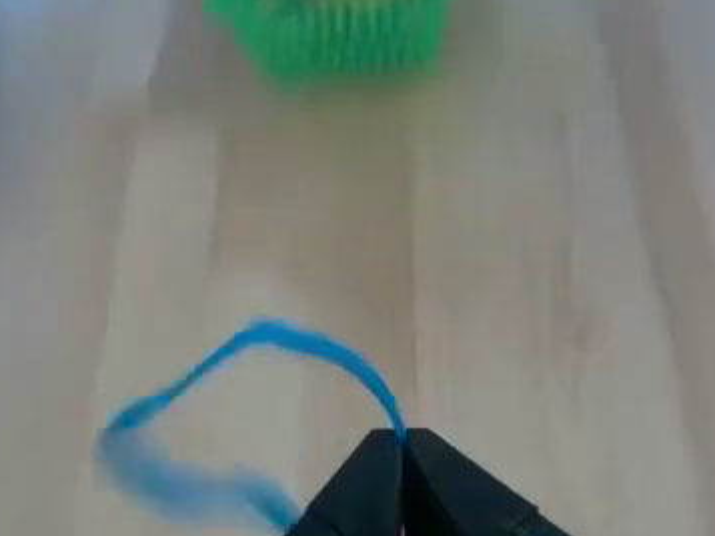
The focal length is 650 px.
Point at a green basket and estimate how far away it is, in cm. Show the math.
Pixel: (315, 33)
Edges: (233, 31), (443, 31)
Apparent size = 443 − 233 = 210 px
Actual size ≈ 9.6 cm
Distance from the camera = focal length × actual size ÷ apparent size = 650 × 9.6 ÷ 210 = 29.7 cm
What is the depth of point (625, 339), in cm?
24.7
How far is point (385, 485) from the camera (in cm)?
8.2
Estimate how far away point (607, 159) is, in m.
0.28
